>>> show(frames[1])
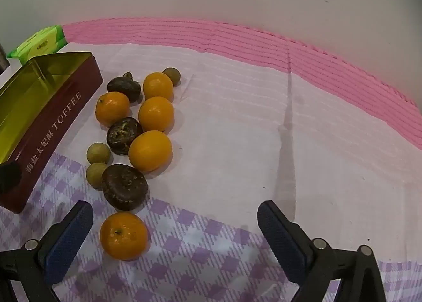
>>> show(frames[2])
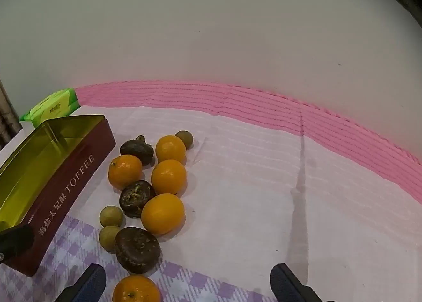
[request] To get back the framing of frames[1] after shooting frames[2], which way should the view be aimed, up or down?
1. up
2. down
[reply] 2. down
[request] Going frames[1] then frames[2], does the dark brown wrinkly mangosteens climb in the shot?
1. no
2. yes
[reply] 1. no
